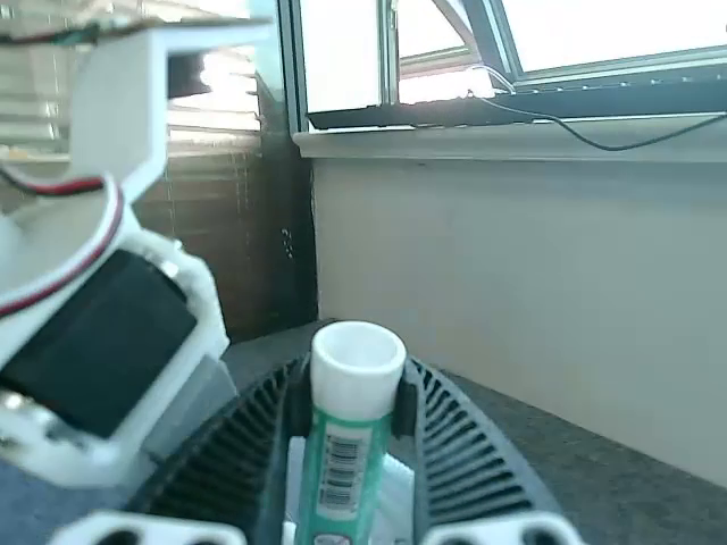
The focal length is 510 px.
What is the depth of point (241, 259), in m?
0.696
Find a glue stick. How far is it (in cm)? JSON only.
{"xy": [357, 357], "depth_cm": 11.6}
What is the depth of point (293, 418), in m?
0.109
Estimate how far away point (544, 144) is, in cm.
40.4
